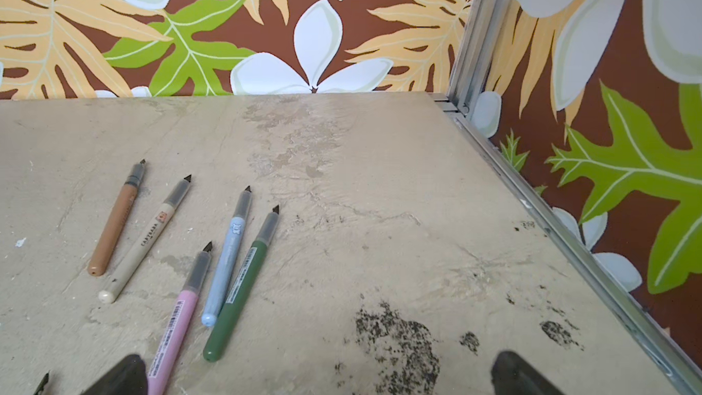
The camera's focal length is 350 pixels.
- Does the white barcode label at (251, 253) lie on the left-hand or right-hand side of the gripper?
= left
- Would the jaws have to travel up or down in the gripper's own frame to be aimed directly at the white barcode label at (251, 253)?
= down
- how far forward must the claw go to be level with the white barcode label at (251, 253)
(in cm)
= 13.3
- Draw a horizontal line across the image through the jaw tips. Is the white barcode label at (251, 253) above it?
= yes
